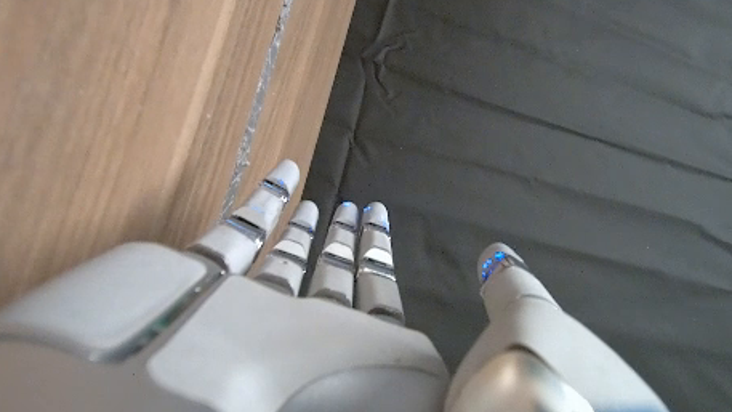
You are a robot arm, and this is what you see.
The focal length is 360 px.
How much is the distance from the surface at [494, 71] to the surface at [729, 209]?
16.7 inches.
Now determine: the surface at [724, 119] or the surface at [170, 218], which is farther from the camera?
The surface at [724, 119].
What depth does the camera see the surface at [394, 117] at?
21.3 inches.
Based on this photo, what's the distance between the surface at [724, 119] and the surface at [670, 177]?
5.4 inches.
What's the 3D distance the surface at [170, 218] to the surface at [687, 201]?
27.5 inches.
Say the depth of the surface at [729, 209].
21.1 inches.
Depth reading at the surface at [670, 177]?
21.2 inches.
